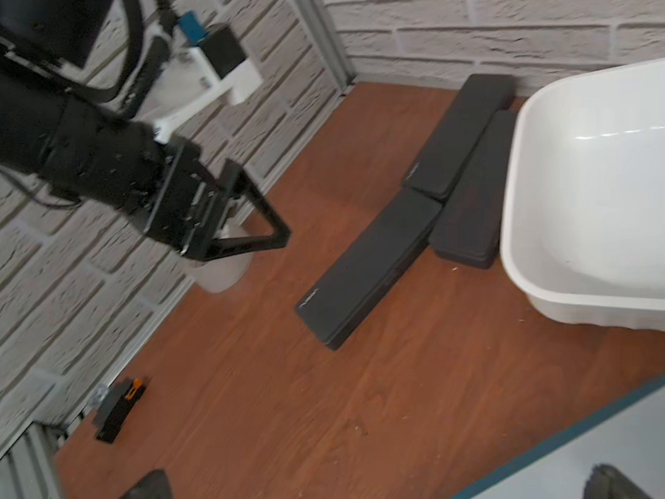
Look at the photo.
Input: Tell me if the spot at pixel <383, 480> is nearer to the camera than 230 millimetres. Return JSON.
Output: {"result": false}
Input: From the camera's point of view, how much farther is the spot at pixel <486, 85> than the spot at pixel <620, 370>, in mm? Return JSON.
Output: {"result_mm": 231}
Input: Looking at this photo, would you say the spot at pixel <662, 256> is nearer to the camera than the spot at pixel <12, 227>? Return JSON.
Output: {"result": true}
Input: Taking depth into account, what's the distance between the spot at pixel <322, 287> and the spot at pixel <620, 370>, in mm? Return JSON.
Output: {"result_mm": 299}
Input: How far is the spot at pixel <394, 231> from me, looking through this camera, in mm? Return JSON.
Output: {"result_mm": 472}
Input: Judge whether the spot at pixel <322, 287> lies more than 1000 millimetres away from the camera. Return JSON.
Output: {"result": false}
